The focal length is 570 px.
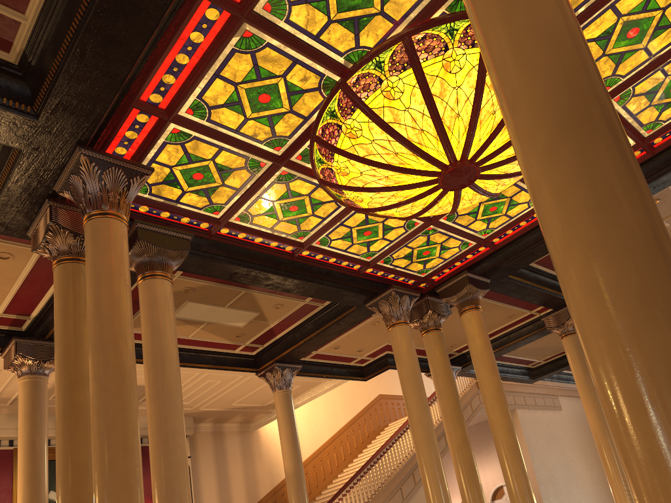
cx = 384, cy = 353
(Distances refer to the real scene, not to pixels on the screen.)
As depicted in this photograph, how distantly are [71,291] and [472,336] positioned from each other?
18.3 ft

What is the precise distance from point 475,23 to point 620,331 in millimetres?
1365

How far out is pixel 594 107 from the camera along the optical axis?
1826mm

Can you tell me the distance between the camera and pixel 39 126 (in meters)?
4.64

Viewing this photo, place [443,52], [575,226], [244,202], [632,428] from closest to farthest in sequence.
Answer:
1. [632,428]
2. [575,226]
3. [443,52]
4. [244,202]

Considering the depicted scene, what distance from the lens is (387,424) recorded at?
20340 mm

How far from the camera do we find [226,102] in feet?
17.0

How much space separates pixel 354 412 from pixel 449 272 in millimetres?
10690

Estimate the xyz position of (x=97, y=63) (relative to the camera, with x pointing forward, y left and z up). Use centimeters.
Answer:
(422, 213, 214)

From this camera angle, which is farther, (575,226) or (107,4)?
(107,4)

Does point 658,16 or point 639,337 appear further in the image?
point 658,16

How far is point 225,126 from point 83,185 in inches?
54.6

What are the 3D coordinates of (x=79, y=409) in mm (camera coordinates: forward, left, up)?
(5030, 2649, -501)

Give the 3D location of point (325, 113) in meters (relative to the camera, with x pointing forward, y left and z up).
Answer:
(5.42, 0.55, 2.28)

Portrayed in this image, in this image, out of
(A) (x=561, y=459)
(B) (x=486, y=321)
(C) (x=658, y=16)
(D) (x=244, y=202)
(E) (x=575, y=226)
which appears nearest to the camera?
(E) (x=575, y=226)

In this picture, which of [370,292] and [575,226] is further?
[370,292]

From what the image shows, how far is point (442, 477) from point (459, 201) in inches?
152

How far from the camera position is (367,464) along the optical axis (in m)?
13.5

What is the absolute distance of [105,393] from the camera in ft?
14.6

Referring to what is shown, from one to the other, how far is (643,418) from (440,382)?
7.65m

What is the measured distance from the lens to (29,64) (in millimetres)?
4398

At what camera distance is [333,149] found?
5697 mm

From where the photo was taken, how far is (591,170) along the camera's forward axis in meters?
1.75
